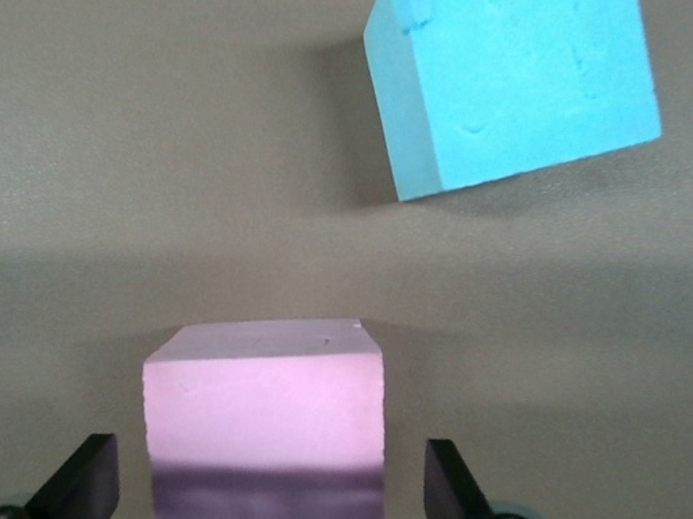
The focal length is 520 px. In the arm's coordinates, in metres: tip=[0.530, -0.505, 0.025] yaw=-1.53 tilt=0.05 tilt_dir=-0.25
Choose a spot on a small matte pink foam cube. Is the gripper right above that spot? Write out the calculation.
Small matte pink foam cube: at (266, 410)
Going straight down, the gripper lands at: (272, 464)
Offset right in the picture ≈ 0.001 m
Offset up in the picture ≈ 0.028 m
Picture right, in the arm's axes = (cos(yaw), sin(yaw)) = (cos(-1.53), sin(-1.53)) = (0.041, -0.999)
Picture up, in the arm's axes = (-sin(yaw), cos(yaw)) = (0.999, 0.041)
Move = offset right × picture right + offset up × picture up = 0.001 × (0.041, -0.999) + 0.028 × (0.999, 0.041) = (0.028, 0.000) m
New position = tip + move = (0.530, -0.505) + (0.028, 0.000) = (0.558, -0.505) m
Length of the move = √(0.028² + 0.000²) = 0.028 m
Lined up (within 0.02 m)? 0.028 ≥ 0.02, so no
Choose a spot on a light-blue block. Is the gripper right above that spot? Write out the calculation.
Light-blue block: at (506, 42)
Going straight down, the gripper lands at: (272, 464)
Offset right in the picture ≈ 0.062 m
Offset up in the picture ≈ 0.119 m
Picture right, in the arm's axes = (cos(yaw), sin(yaw)) = (cos(-1.53), sin(-1.53)) = (0.041, -0.999)
Picture up, in the arm's axes = (-sin(yaw), cos(yaw)) = (0.999, 0.041)
Move = offset right × picture right + offset up × picture up = 0.062 × (0.041, -0.999) + 0.119 × (0.999, 0.041) = (0.121, -0.057) m
New position = tip + move = (0.530, -0.505) + (0.121, -0.057) = (0.651, -0.562) m
Length of the move = √(0.121² + (-0.057)²) = 0.134 m
Lined up (within 0.02 m)? 0.134 ≥ 0.02, so no
